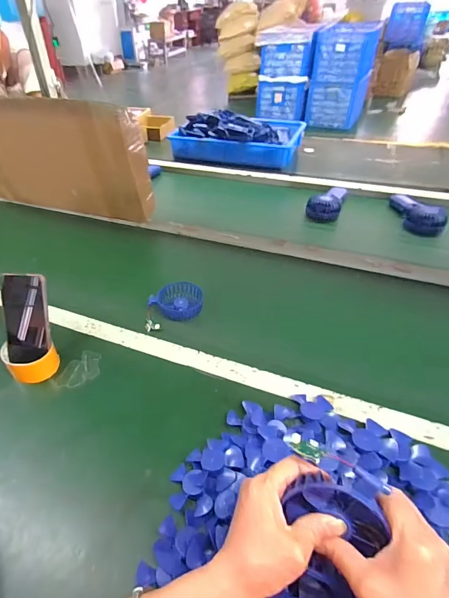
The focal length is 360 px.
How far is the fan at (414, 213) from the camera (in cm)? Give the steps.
Edges: (388, 203), (447, 223)
Actual span ≈ 16.2 cm
Span in the image = √((447 - 388)² + (223 - 203)²) = 62 px
Depth = focal length × actual span / span in the image = 360 × 16.2 / 62 = 94.1 cm
